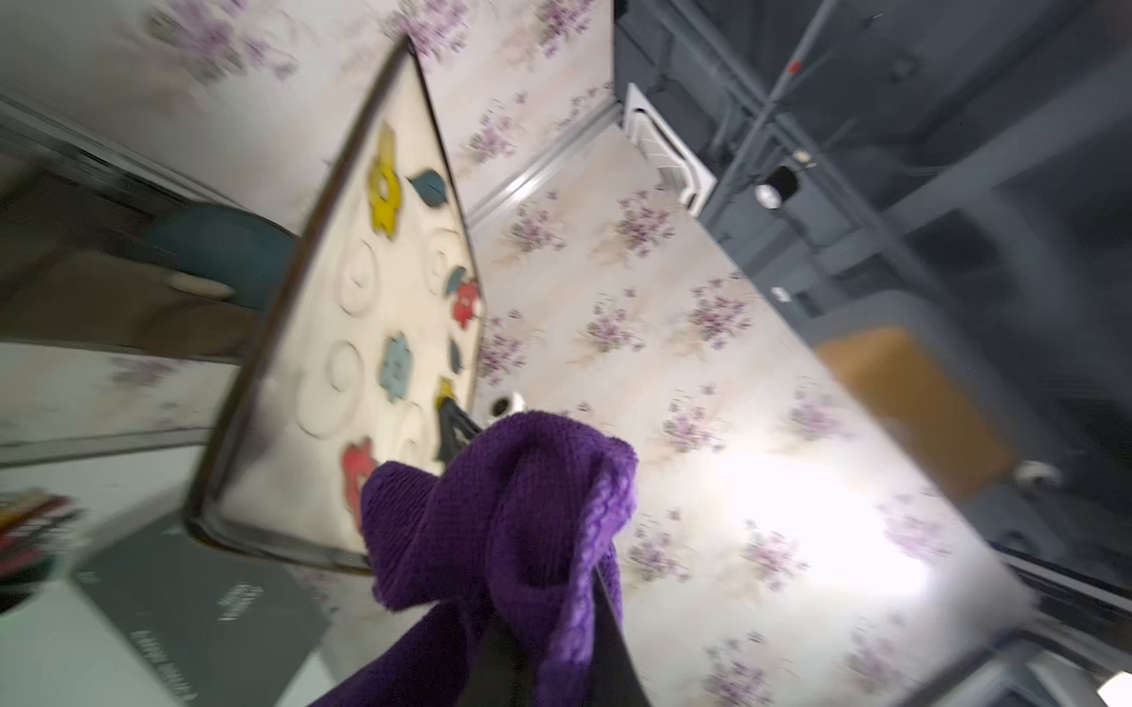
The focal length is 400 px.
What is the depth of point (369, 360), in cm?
18.4
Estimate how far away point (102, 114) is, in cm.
32.7
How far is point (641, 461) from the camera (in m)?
0.72
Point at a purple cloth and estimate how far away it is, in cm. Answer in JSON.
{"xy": [489, 538], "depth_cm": 8.1}
